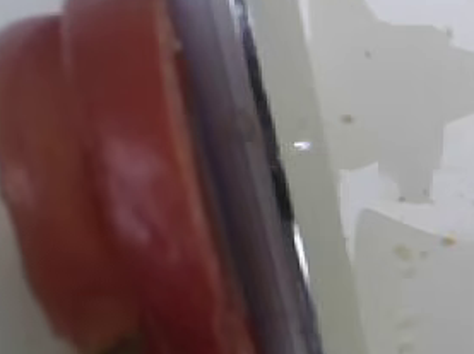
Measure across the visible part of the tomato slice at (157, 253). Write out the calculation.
Real span ≈ 1.3 cm
Edges: (124, 263), (216, 238)
Span in pixels = √((216 − 124)² + (263 − 238)²) = 95 px
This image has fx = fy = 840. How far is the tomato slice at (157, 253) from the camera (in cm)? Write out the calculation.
Distance from the camera = focal length × real span / span in pixels = 840 × 1.3 / 95 = 11.5 cm
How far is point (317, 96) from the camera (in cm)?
16.6
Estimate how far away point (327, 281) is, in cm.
18.3
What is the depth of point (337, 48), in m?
0.163
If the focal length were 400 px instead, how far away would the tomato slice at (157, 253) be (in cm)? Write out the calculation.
Distance from the camera = focal length × real span / span in pixels = 400 × 1.3 / 95 = 5.5 cm
